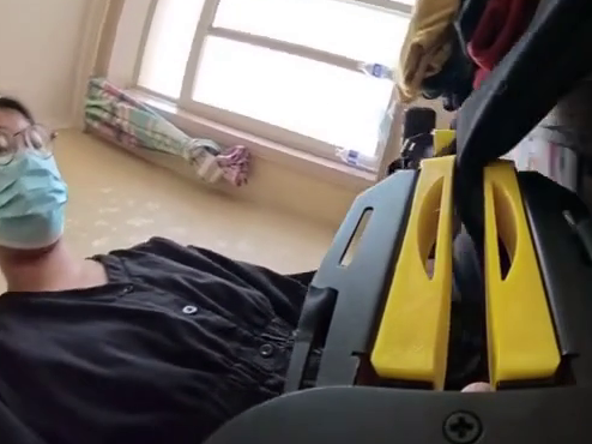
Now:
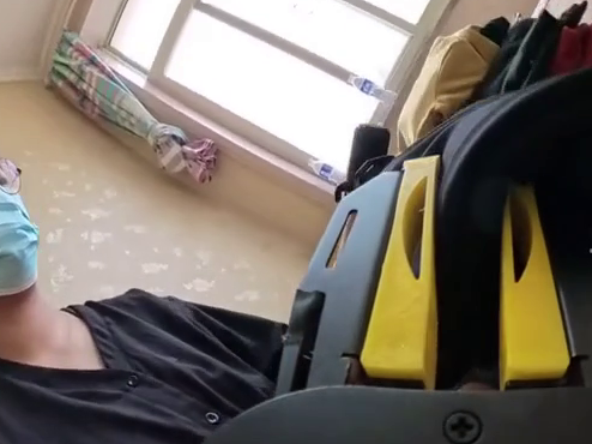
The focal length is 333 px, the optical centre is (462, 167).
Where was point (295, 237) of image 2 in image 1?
[331, 224]
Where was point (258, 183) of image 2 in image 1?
[291, 178]
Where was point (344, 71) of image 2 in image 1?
[354, 61]
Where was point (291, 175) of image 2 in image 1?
[321, 166]
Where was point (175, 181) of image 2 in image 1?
[215, 190]
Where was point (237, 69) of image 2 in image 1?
[257, 79]
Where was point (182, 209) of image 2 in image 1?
[224, 212]
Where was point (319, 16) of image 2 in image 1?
[322, 16]
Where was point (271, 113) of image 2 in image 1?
[294, 113]
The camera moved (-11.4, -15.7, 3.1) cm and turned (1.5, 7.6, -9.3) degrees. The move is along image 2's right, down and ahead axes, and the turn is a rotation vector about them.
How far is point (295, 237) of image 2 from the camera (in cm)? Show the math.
Match in image 1: (331, 224)
Lens distortion: too large to triangulate
Estimated depth ≈ 171.6 cm
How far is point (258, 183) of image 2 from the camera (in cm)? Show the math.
Match in image 1: (291, 178)
Lens distortion: too large to triangulate
Estimated depth ≈ 162.4 cm
